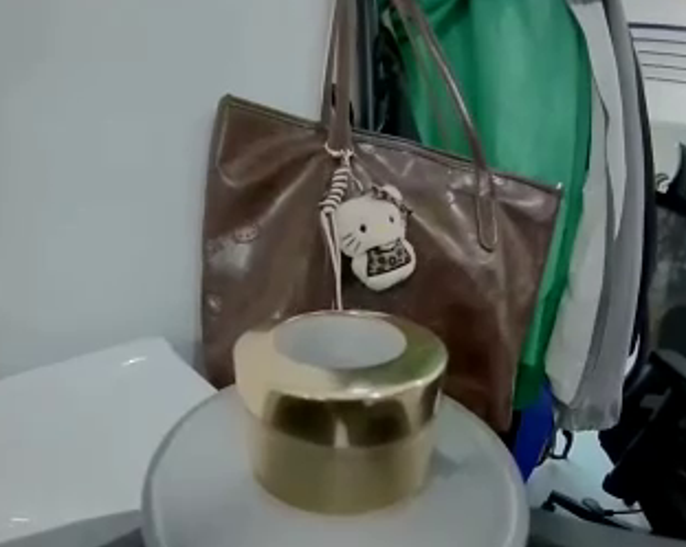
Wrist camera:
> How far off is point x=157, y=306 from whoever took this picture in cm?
Point x=157, y=306 sits about 27.0 centimeters away.
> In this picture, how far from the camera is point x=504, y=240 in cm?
Roughly 31.4 centimeters from the viewpoint.
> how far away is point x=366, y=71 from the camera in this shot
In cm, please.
Close to 34.1 centimeters.
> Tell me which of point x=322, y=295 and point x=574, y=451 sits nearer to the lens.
I'd say point x=322, y=295.
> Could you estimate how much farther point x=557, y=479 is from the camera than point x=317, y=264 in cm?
The gap is 62.7 centimeters.
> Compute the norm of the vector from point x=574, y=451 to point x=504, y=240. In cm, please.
Around 124.8 centimeters.
